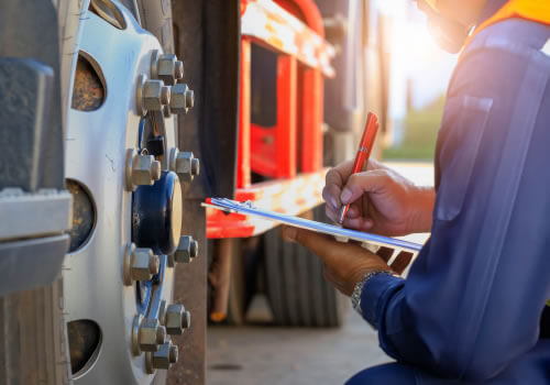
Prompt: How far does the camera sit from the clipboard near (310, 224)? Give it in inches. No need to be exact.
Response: about 58in

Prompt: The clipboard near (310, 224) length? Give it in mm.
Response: about 276mm

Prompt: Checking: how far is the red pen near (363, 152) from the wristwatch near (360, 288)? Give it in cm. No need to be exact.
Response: about 26cm

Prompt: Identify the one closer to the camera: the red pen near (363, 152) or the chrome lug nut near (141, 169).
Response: the chrome lug nut

